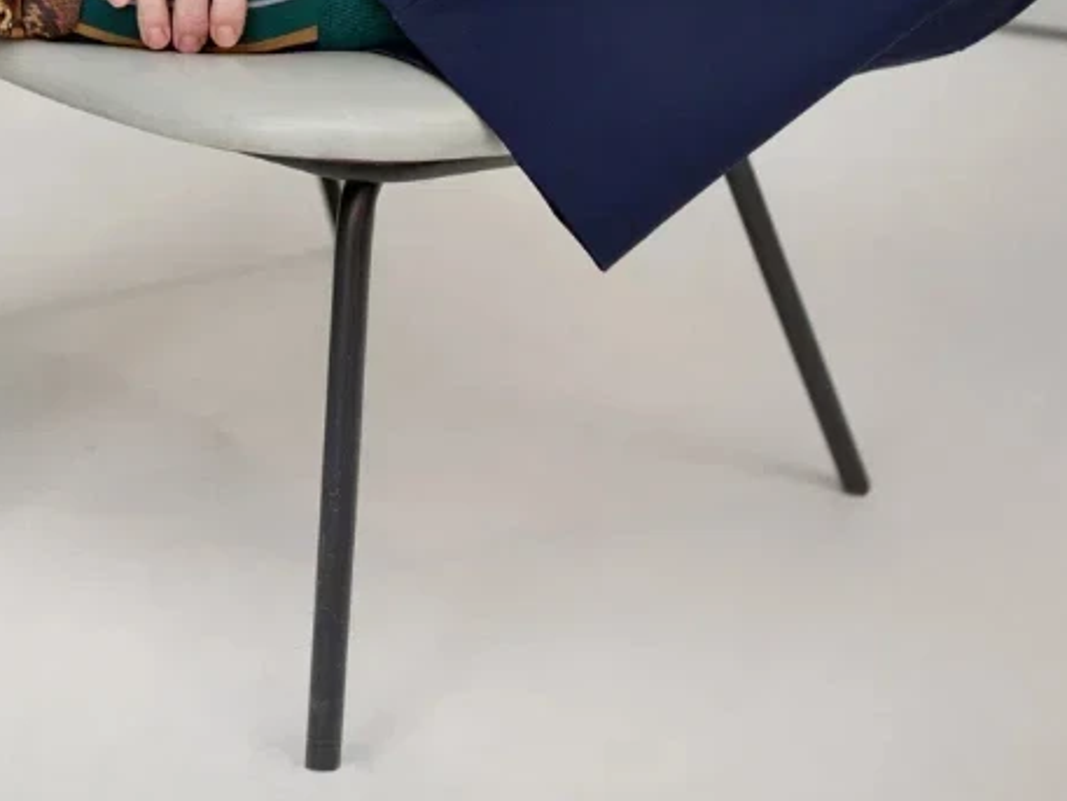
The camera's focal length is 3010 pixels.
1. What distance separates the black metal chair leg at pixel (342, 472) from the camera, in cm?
Around 158.0 centimeters.
